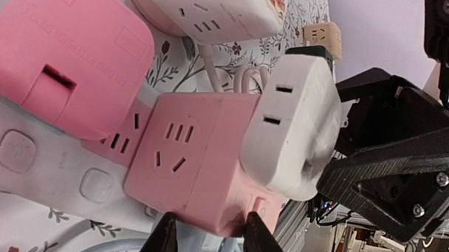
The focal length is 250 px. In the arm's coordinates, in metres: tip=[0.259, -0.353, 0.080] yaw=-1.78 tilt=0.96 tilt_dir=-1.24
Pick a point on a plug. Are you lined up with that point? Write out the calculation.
Plug: at (290, 138)
Where the gripper would land if it went straight down: (211, 224)
Offset right in the image ≈ 0.009 m
Offset up in the image ≈ 0.038 m
Image right, in the arm's axes = (cos(yaw), sin(yaw)) = (cos(-1.78), sin(-1.78)) = (-0.208, -0.978)
Image up, in the arm's axes = (-sin(yaw), cos(yaw)) = (0.978, -0.208)
Move = offset right × image right + offset up × image up = 0.009 × (-0.208, -0.978) + 0.038 × (0.978, -0.208) = (0.035, -0.017) m
Goal = tip + move = (0.259, -0.353) + (0.035, -0.017) = (0.294, -0.370) m
Distance to move = √(0.035² + (-0.017)²) = 0.039 m
Lined up (within 0.02 m)? 0.039 ≥ 0.02, so no
